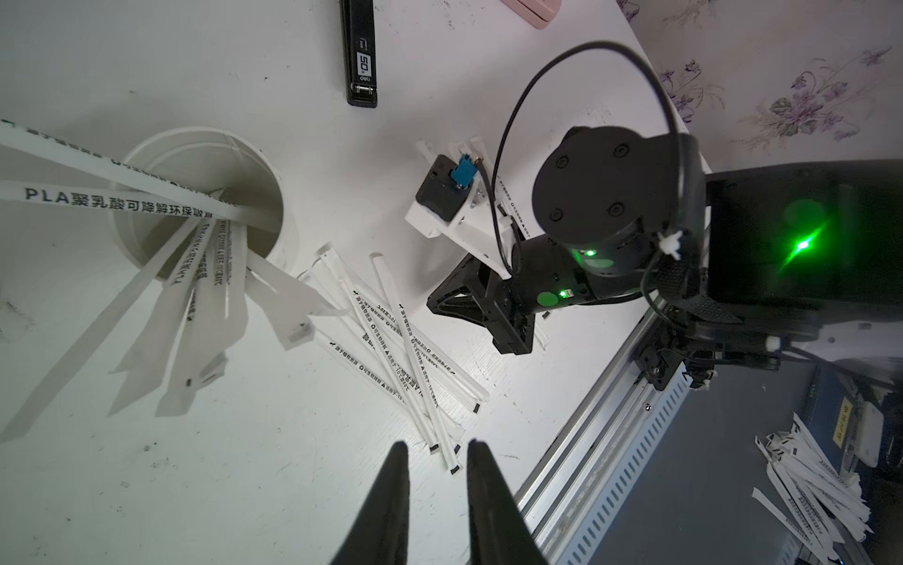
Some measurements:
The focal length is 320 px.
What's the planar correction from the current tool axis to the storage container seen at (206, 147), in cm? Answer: left by 16.1 cm / up by 6.6 cm
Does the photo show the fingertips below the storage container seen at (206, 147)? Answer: yes
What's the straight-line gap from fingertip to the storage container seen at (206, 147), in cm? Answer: 24.0 cm
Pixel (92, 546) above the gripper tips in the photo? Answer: no
